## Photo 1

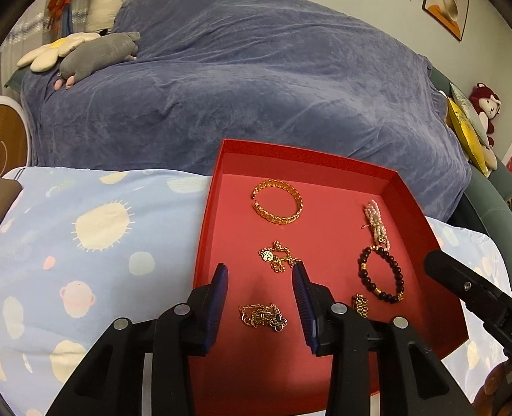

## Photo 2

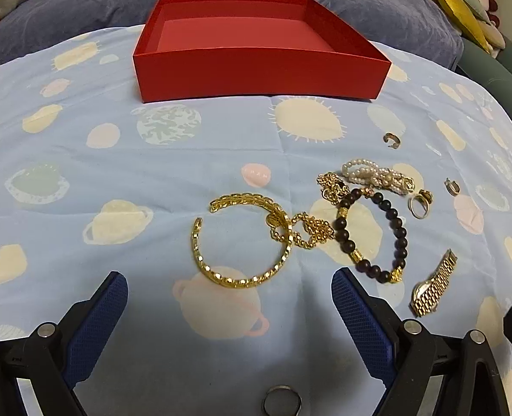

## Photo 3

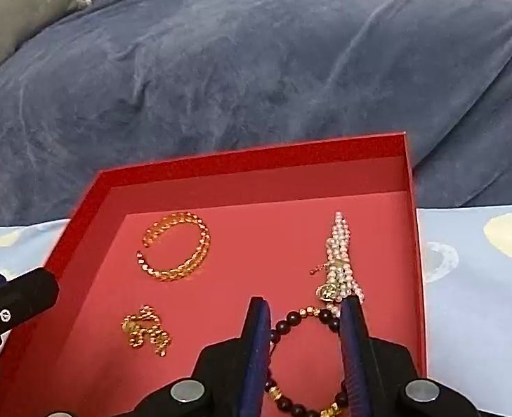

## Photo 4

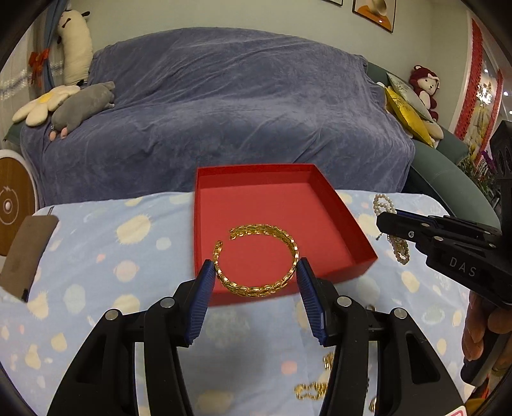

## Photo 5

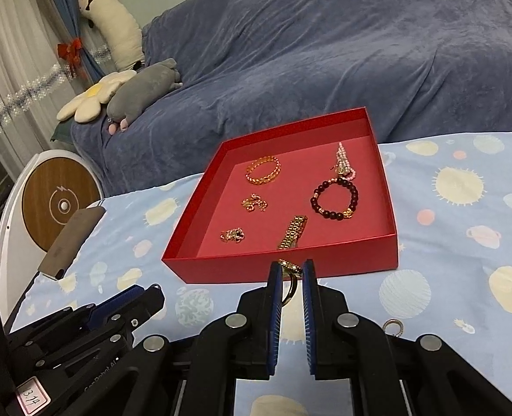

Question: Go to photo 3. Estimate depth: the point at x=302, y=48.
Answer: 63.9 cm

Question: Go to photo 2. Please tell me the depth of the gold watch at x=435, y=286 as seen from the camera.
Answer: 14.7 cm

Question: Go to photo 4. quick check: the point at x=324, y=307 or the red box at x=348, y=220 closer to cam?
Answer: The point at x=324, y=307

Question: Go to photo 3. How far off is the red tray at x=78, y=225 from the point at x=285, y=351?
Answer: 18.2 cm

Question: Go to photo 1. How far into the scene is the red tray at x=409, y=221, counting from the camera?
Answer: 21.5 cm

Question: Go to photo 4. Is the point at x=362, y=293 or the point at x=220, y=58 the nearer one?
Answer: The point at x=362, y=293

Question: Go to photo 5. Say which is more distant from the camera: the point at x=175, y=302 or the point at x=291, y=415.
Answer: The point at x=175, y=302

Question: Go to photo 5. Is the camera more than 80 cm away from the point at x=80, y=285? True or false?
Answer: False

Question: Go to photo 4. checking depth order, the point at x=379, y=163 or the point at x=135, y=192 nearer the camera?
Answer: The point at x=135, y=192

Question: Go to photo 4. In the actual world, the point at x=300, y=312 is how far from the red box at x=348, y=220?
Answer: 16.5 cm

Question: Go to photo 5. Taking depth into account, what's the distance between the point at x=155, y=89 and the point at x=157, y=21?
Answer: 60.2 cm

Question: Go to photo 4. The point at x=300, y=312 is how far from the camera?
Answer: 23.1 cm

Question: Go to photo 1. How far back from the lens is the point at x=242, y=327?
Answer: 14.0 cm

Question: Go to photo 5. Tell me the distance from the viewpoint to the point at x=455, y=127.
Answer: 59.7 cm

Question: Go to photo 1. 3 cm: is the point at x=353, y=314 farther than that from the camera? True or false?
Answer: True

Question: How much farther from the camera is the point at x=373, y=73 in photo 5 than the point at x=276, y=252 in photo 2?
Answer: 48.6 cm

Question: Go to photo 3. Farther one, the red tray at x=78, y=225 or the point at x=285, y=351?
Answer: The red tray at x=78, y=225

